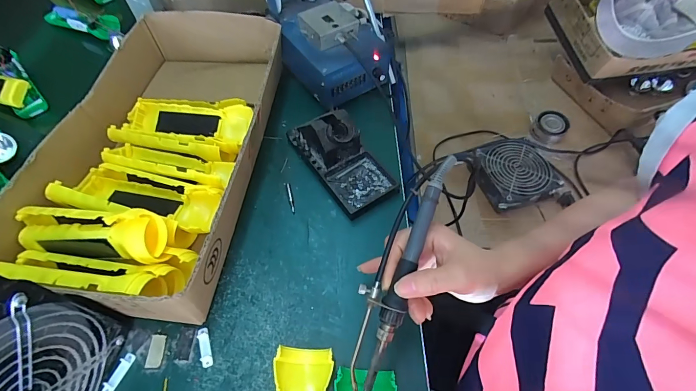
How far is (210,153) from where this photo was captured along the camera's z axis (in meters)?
0.440

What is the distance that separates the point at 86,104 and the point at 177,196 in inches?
7.24

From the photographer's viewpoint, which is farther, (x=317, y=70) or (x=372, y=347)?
(x=317, y=70)

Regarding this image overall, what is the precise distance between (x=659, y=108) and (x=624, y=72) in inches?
3.73

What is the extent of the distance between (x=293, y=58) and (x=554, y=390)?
0.509 metres

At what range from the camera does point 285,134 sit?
0.508 meters

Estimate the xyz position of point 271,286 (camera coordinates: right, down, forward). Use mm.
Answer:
(-84, 99, 388)

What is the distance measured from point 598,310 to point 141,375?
15.08 inches

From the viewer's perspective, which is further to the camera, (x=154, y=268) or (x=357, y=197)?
(x=357, y=197)

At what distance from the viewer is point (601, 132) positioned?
74.2cm

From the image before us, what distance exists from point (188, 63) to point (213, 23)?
0.095 metres

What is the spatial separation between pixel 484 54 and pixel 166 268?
836mm

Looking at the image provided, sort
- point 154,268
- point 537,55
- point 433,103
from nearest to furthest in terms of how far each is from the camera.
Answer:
point 154,268 → point 433,103 → point 537,55

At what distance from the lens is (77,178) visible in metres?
0.445

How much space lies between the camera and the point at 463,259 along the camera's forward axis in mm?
288

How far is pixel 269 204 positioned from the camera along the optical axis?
443mm

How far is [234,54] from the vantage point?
23.08 inches

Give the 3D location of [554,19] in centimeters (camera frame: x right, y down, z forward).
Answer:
(45.0, -38.4, 77.8)

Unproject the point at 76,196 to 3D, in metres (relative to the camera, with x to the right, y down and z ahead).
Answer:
(-0.295, 0.001, 0.386)

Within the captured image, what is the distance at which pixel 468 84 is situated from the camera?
80.8cm

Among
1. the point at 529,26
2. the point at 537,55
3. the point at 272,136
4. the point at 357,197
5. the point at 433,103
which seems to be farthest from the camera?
the point at 529,26

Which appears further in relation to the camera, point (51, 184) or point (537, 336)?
point (51, 184)

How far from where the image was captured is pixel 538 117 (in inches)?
29.17
